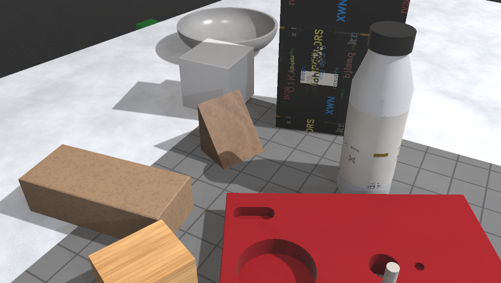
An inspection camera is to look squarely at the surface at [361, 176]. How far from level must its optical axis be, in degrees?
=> 0
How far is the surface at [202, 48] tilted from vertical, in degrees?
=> 90
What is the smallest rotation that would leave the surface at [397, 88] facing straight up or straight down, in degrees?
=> 72
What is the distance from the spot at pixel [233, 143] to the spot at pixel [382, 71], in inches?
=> 6.0
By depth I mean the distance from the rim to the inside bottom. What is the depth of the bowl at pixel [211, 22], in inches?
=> 1.3
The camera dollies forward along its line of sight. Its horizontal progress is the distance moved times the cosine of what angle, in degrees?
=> 35
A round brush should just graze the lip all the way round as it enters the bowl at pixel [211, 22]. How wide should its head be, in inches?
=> 5.0
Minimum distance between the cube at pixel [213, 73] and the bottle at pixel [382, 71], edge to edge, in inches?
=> 5.3
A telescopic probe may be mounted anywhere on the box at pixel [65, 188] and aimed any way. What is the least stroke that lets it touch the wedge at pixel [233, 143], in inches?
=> 2.1
